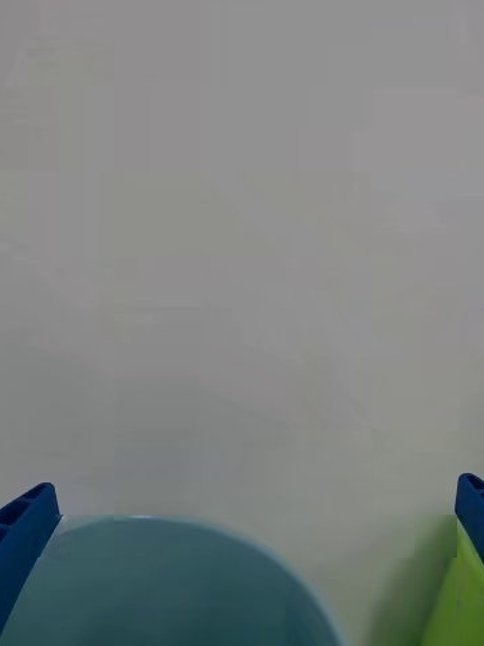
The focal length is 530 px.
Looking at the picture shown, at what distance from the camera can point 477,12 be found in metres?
0.255

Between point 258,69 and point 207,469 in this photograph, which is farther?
point 207,469

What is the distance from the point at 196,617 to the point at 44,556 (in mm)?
87

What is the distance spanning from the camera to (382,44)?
0.246 metres

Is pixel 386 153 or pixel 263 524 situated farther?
pixel 263 524

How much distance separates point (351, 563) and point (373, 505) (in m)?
0.045

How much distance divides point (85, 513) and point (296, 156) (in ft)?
0.674

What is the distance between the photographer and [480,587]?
277 millimetres

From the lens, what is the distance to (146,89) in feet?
0.729

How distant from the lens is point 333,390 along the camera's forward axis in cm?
28.8

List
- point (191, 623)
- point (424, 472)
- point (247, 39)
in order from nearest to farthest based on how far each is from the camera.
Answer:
1. point (247, 39)
2. point (191, 623)
3. point (424, 472)

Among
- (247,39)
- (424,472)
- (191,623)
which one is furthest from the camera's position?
(424,472)

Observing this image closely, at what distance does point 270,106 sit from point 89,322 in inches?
4.94

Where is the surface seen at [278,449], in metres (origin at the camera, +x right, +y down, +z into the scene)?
(0.020, 0.071, 0.290)

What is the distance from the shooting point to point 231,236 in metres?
0.247

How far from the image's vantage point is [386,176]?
25.9cm

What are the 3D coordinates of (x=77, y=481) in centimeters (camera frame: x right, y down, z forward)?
(-8.2, 7.9, 26.1)

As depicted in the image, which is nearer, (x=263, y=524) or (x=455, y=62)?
(x=455, y=62)

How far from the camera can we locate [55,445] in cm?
25.2

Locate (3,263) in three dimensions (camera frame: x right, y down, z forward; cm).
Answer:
(-9.9, -2.5, 22.4)

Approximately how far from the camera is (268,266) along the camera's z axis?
0.839 feet

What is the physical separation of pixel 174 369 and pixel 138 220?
7.3 cm

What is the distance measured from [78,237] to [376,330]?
0.518 feet
